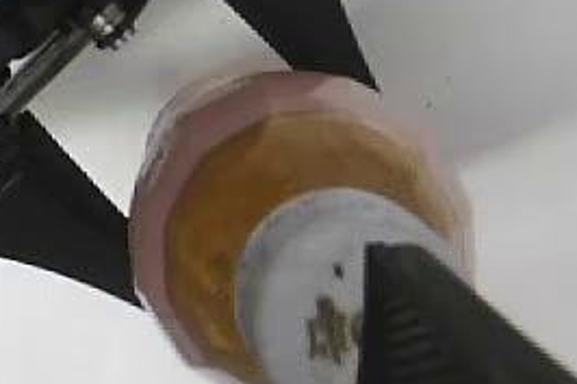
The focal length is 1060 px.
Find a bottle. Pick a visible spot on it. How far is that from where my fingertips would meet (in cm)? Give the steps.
Where the fingertips would meet: pixel (136, 329), depth ≈ 12.1 cm
Bottle: pixel (278, 172), depth ≈ 17.1 cm
Ahead = object depth - fingertip depth = 17.1 - 12.1 = 5.0 cm
Right of the fingertips ≈ 2.2 cm
Down from the fingertips ≈ -1.5 cm
Distance = sqrt(ahead^2 + right^2 + down^2) = sqrt(5.0^2 + 2.2^2 + (-1.5)^2) = 5.7 cm
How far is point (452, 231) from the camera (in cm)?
17.5
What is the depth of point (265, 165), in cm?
17.2
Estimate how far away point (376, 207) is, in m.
0.139
